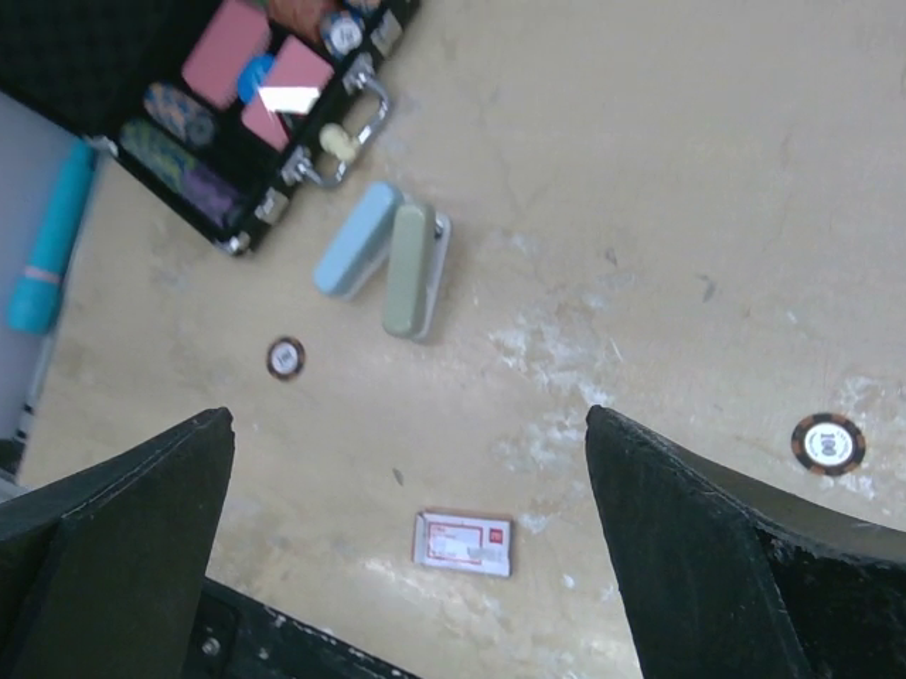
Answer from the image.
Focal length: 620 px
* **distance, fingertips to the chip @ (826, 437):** 0.360 meters.
